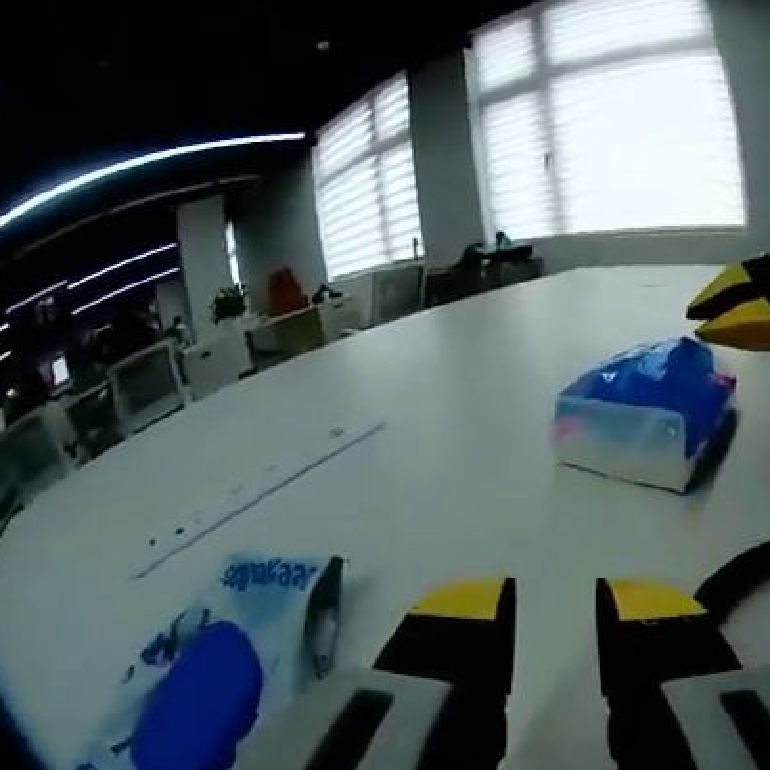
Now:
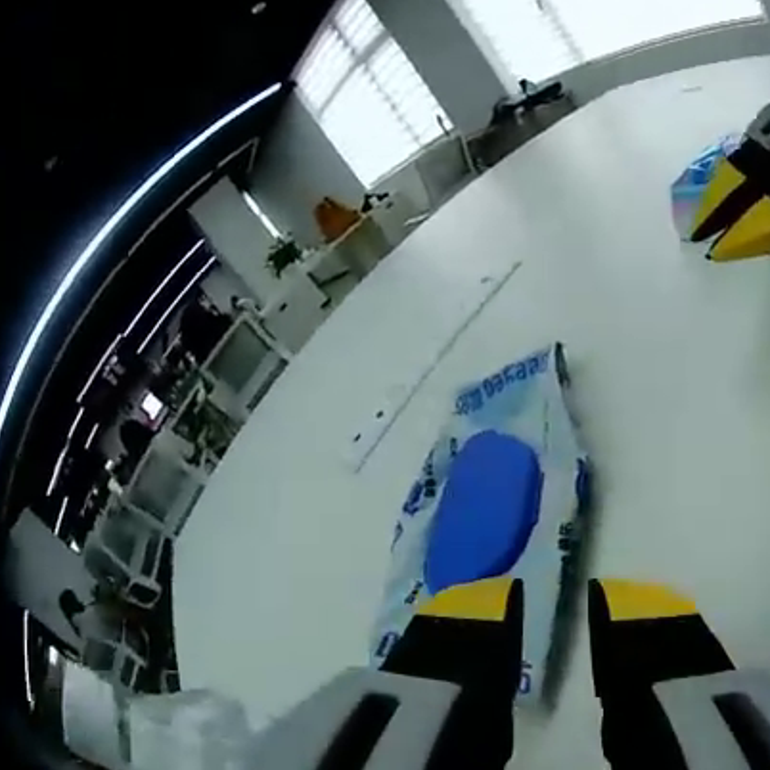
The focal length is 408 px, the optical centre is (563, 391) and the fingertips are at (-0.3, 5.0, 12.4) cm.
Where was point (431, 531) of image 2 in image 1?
[151, 698]
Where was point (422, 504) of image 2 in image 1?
[159, 660]
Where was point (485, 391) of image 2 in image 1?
[252, 575]
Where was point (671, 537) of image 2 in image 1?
out of view
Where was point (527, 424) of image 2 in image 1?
[266, 643]
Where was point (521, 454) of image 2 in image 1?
[250, 674]
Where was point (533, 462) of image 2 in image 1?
[248, 693]
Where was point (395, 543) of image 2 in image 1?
[124, 682]
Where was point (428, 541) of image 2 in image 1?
[145, 706]
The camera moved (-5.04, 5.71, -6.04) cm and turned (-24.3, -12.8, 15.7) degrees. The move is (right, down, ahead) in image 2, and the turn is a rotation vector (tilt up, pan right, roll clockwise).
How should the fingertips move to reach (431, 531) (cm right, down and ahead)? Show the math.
Match in image 1: (151, 698)
Lens distortion: too large to triangulate
Depth ≈ 22.5 cm
Right of the camera ≈ -7.9 cm
Down from the camera ≈ 8.4 cm
From the fingertips = (right, down, depth) - fingertips = (-7.9, 8.4, 22.5) - (-0.3, 5.0, 12.4) = (-7.6, 3.4, 10.1) cm
Between the fingers? no
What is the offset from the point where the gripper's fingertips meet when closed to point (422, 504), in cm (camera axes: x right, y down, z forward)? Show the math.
Match in image 1: (159, 660)
Lens distortion: too large to triangulate
Depth ≈ 25.2 cm
Right of the camera ≈ -9.4 cm
Down from the camera ≈ 7.5 cm
From the fingertips = (right, down, depth) - fingertips = (-9.4, 7.5, 25.2) - (-0.3, 5.0, 12.4) = (-9.1, 2.5, 12.8) cm
Between the fingers? no
